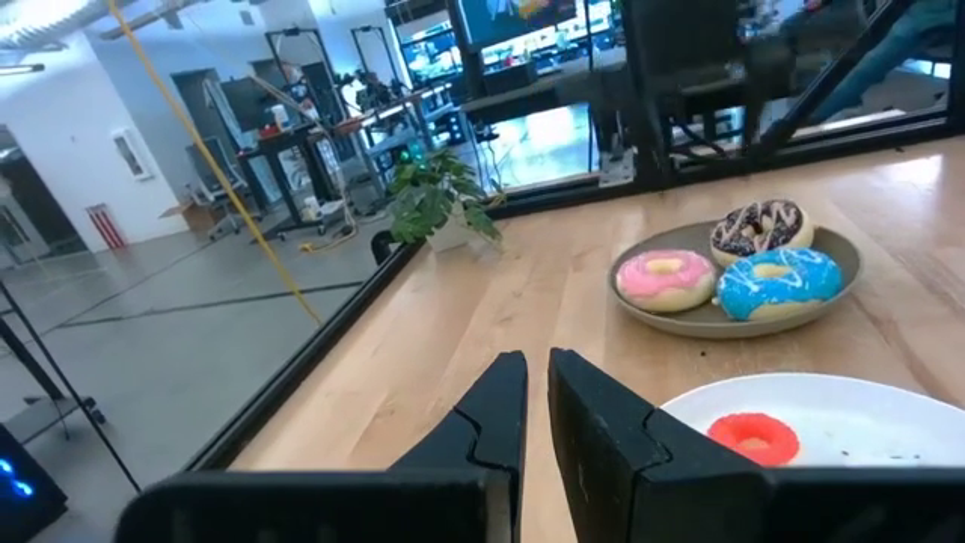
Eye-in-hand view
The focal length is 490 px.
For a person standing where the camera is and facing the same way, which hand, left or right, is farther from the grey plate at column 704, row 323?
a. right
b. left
b.

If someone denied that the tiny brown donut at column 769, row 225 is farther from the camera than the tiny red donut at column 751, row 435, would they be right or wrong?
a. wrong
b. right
a.

